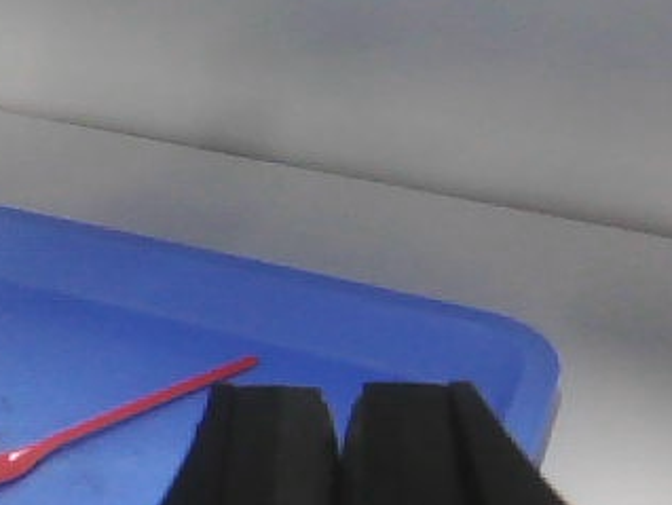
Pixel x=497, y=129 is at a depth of 0.63m.
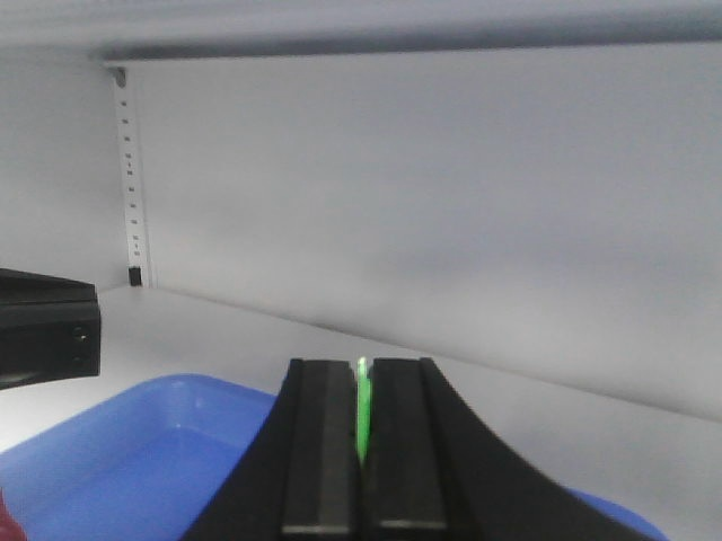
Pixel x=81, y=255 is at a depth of 0.63m.
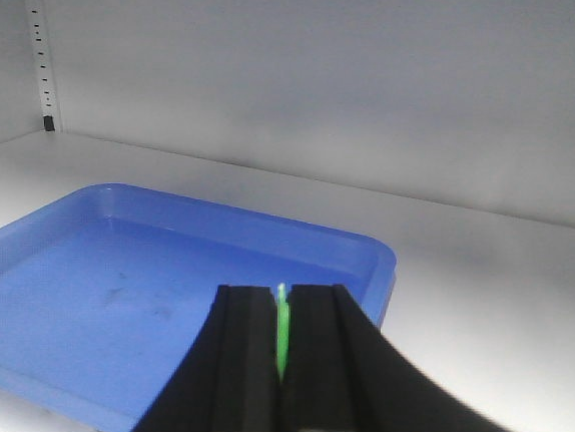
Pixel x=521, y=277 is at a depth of 0.45m.
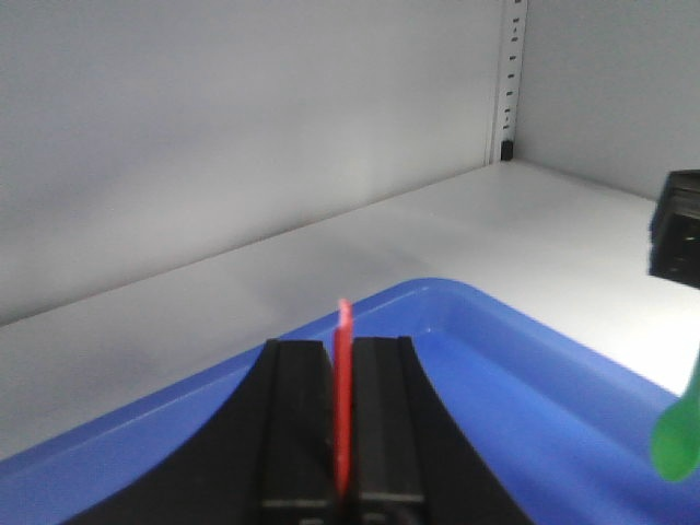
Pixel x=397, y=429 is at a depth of 0.09m.
